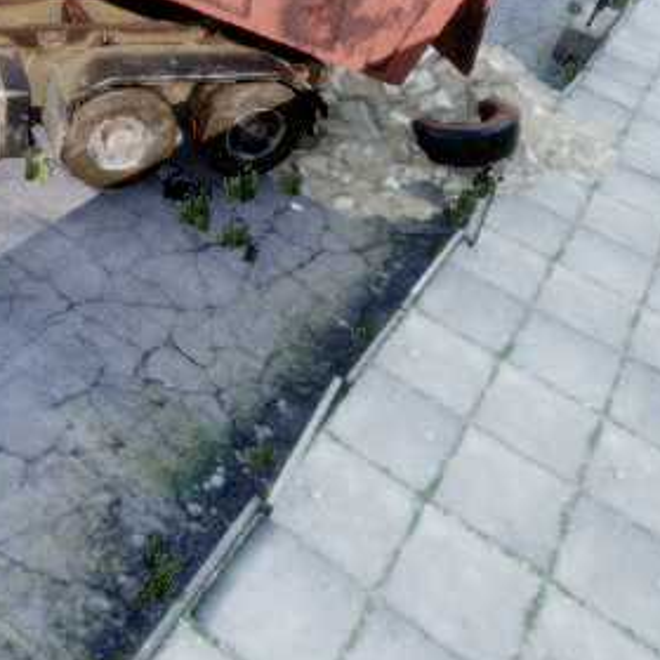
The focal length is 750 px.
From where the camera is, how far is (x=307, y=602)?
18.5 feet

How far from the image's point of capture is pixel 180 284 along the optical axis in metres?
7.40

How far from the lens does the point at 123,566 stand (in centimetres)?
539

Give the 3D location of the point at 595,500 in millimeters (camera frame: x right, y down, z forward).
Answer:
(2149, 1379, 7082)

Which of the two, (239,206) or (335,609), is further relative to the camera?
(239,206)

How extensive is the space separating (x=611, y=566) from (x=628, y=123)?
8112 mm

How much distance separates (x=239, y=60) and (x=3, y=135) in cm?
266

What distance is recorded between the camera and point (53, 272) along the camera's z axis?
7.01m

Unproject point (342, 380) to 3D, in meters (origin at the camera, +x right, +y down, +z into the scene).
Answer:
(0.07, 0.42, 7.00)

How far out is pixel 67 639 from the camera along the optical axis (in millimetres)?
4967

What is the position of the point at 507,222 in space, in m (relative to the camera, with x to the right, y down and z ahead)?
(2.11, -1.36, 9.68)

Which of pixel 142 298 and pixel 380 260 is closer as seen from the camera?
pixel 142 298

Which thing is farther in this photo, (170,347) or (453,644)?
(170,347)

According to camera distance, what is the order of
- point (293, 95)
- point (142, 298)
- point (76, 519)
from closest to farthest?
point (76, 519)
point (142, 298)
point (293, 95)

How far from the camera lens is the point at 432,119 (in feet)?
32.5

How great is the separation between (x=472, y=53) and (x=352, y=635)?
628 centimetres

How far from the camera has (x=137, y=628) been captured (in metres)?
5.16

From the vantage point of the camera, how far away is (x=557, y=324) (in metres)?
8.58

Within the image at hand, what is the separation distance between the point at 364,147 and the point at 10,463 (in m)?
5.92

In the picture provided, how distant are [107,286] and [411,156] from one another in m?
4.54

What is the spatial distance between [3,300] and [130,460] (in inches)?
79.9

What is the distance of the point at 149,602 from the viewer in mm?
5274

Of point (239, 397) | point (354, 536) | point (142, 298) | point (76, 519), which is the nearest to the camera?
point (76, 519)
